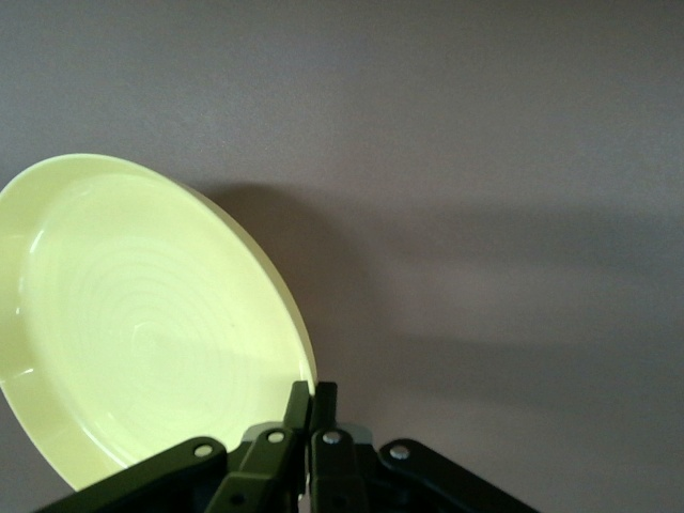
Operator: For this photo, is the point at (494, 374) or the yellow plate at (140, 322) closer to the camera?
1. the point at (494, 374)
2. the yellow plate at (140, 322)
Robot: 2
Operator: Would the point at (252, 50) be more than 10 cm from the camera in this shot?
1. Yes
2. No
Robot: 1
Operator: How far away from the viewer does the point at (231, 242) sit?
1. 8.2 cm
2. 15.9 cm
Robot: 2
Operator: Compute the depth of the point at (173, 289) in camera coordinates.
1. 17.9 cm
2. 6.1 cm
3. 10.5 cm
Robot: 1
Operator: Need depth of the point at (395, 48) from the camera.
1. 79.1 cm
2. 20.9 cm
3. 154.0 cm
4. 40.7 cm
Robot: 2
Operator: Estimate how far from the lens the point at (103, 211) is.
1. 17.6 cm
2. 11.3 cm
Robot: 1
